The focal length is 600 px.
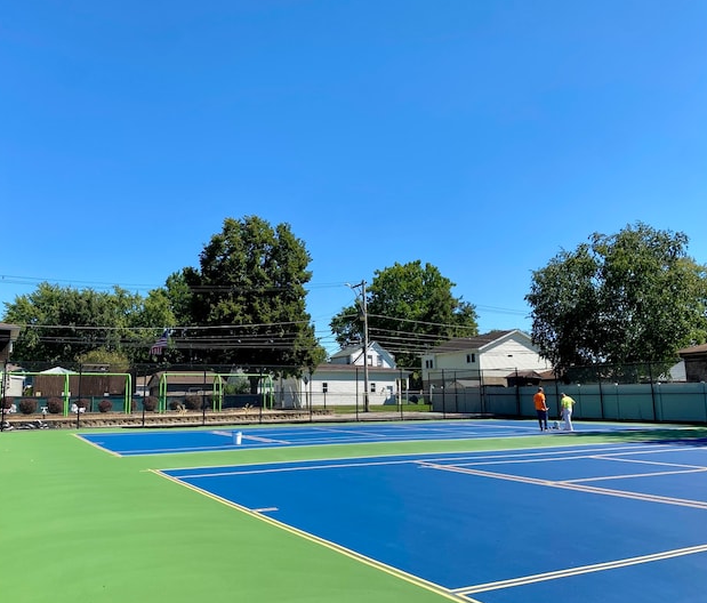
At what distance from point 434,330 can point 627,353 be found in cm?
3834

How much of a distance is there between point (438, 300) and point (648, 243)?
123 feet

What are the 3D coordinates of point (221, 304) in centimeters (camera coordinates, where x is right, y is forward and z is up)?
(-1054, 4746, -23)

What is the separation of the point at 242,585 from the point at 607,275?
41.6 meters

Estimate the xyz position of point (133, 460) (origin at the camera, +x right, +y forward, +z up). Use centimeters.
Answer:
(-558, 1508, -403)

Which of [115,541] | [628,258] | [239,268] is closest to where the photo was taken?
[115,541]

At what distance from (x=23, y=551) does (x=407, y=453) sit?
11.5m

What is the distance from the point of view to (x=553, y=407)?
37060 mm

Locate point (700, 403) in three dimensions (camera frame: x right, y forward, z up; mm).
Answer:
(16912, 29237, -4985)

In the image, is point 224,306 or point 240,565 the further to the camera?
point 224,306

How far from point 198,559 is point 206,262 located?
1843 inches

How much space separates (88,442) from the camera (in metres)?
20.5

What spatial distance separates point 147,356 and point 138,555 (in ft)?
232

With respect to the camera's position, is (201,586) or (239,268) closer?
(201,586)

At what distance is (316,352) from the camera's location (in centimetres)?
4903

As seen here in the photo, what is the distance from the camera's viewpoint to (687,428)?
2661 centimetres

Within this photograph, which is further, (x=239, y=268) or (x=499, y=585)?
(x=239, y=268)

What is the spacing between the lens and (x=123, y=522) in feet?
25.6

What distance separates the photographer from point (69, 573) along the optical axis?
5519mm

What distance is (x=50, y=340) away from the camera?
66.8m

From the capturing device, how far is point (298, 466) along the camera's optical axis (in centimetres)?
1386

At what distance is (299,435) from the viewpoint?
24386 mm

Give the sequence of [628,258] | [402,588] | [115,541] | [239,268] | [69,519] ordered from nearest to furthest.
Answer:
[402,588] → [115,541] → [69,519] → [628,258] → [239,268]
